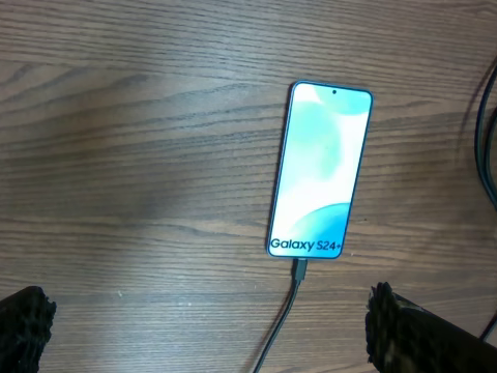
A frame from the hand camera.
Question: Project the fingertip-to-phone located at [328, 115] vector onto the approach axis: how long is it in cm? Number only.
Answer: 21.7

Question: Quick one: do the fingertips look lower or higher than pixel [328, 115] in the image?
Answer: lower

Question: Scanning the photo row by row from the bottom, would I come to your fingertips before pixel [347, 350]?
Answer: no

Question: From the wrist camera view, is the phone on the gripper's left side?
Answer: no

